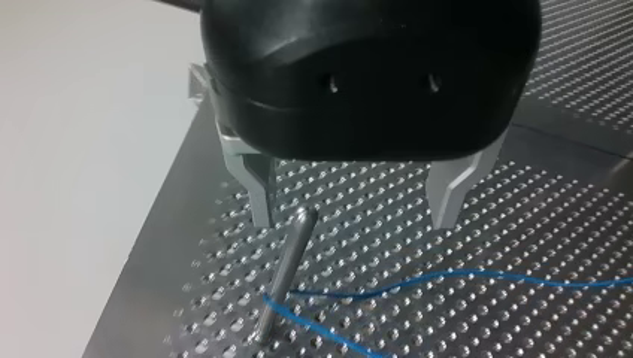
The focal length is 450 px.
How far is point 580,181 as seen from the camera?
20.66 inches

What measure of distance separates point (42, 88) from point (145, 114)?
9.5 centimetres

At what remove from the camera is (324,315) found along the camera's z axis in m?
0.35

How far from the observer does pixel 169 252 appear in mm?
353

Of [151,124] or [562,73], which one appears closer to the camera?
[151,124]

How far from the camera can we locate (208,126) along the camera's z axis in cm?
43.8

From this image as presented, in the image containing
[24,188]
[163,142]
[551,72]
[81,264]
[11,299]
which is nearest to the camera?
[11,299]

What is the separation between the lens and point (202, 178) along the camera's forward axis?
1.316 ft

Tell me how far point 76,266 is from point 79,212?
4.8cm

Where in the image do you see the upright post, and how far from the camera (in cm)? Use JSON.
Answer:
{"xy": [288, 275], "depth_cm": 25.1}

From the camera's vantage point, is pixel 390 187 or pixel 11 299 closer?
pixel 11 299

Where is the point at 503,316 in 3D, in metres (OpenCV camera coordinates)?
(0.158, 0.108, 0.395)

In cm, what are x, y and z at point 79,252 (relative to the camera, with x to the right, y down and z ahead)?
(-18.0, 4.5, 34.0)

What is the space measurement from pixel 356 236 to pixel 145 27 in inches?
13.79

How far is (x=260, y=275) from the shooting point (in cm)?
36.1

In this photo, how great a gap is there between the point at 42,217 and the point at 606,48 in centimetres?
81.9

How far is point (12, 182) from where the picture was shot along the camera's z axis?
362 mm

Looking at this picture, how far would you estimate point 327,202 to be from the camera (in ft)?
1.39
